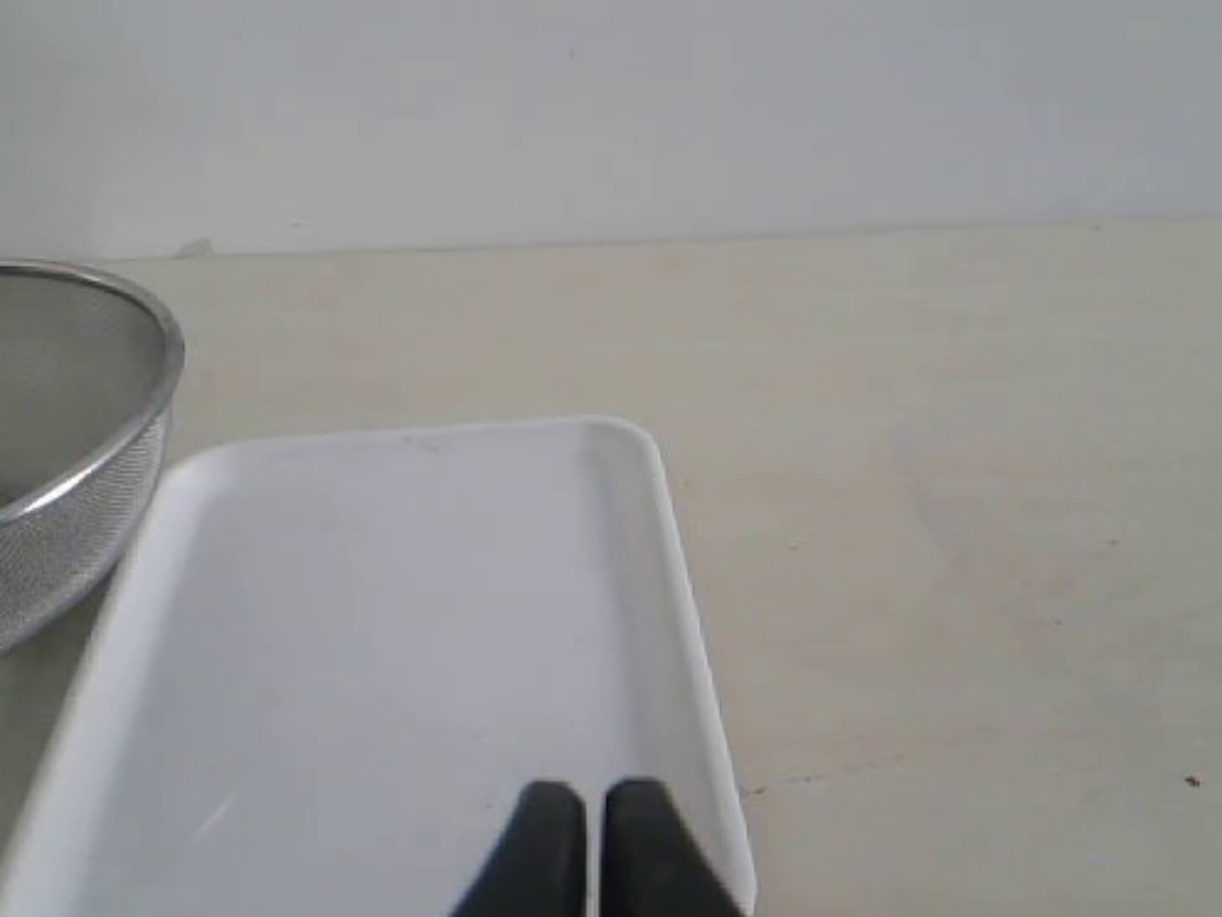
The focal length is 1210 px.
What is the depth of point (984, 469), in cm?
46.9
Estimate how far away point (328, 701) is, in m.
0.376
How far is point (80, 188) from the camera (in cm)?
63.7
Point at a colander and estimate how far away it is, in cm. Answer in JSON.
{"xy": [67, 356], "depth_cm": 46.0}
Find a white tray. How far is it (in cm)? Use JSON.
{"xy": [363, 634], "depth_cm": 40.2}
